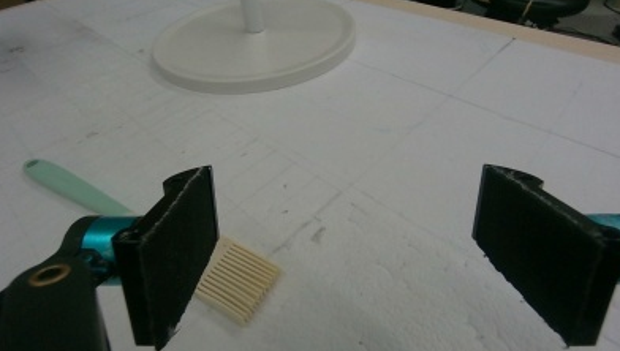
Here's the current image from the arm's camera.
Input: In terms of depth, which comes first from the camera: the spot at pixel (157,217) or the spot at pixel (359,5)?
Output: the spot at pixel (157,217)
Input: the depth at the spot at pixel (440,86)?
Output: 27.7 cm
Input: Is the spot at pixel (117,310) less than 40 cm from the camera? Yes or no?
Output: yes
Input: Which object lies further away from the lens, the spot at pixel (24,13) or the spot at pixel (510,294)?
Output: the spot at pixel (24,13)
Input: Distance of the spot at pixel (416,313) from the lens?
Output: 14.9 cm
